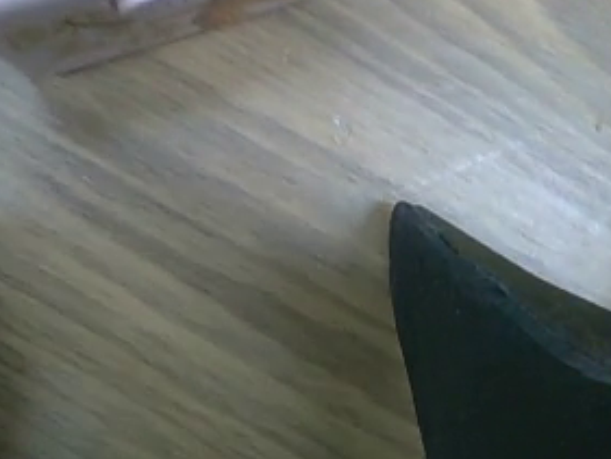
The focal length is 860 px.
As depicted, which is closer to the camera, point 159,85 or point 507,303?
point 507,303

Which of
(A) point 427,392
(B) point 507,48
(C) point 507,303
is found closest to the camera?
(C) point 507,303

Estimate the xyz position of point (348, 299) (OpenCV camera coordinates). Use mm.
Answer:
(7, 12, 156)

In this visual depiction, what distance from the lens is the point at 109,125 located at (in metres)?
0.150

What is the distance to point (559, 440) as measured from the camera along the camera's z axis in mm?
89

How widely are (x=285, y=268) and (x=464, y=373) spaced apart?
0.046 meters

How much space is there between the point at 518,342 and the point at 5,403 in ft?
0.309

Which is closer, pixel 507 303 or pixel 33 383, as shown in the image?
pixel 507 303

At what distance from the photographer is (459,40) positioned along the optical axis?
0.511 ft

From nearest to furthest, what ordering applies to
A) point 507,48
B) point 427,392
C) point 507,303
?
point 507,303
point 427,392
point 507,48

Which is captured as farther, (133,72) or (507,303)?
(133,72)

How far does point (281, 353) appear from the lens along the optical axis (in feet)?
0.510

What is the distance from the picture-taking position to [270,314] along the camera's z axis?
0.508 ft

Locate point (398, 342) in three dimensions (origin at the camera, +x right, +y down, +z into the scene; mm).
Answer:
(16, 19, 157)

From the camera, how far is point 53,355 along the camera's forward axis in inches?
5.95

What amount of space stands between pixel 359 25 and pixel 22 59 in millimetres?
61

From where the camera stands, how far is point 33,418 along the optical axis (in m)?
0.151

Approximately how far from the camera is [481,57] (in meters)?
0.156

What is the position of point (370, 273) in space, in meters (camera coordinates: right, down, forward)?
(0.011, 0.007, 0.156)

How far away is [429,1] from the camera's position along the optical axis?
0.155 m

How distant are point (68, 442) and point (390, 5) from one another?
0.096 meters

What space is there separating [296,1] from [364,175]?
3.3 centimetres

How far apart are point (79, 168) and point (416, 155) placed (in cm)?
6.0
